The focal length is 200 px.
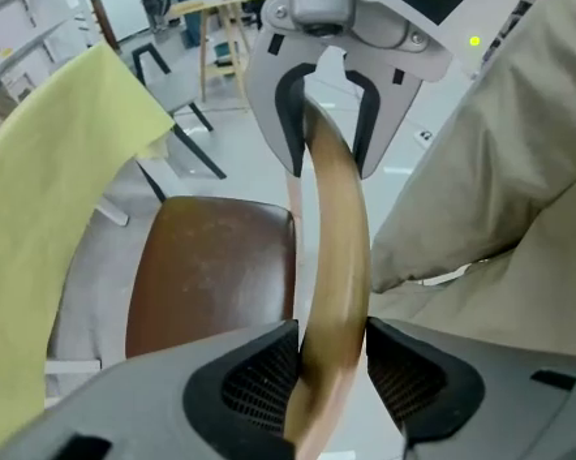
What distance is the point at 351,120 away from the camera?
115.1 centimetres

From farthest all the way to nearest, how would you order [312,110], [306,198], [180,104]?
1. [306,198]
2. [180,104]
3. [312,110]

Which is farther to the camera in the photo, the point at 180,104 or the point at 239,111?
the point at 239,111

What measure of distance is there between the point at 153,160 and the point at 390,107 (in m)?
0.70

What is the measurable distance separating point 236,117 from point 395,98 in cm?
142.0

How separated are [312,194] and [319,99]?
2.883 feet

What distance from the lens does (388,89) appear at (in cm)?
8.8

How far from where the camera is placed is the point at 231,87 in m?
1.46

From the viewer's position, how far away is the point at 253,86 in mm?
106

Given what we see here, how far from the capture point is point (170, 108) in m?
0.64

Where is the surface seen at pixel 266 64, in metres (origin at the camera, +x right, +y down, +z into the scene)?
(-0.016, -0.094, 0.094)

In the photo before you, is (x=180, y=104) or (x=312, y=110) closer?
(x=312, y=110)

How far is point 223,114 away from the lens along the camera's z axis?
1.29 m

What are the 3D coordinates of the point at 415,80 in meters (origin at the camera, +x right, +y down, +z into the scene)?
(0.068, -0.086, 0.079)

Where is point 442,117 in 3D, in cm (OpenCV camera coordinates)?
(115.6, -88.2, 109.5)

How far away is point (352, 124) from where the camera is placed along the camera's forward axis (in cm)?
113.5

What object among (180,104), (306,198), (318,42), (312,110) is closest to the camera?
(318,42)

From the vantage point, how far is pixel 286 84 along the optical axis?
10.4cm

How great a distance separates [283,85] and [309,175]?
95.9 centimetres

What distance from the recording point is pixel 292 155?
141 mm

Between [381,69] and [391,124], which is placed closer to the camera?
[381,69]

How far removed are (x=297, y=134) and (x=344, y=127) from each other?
1.22 m

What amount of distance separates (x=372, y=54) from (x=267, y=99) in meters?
0.07
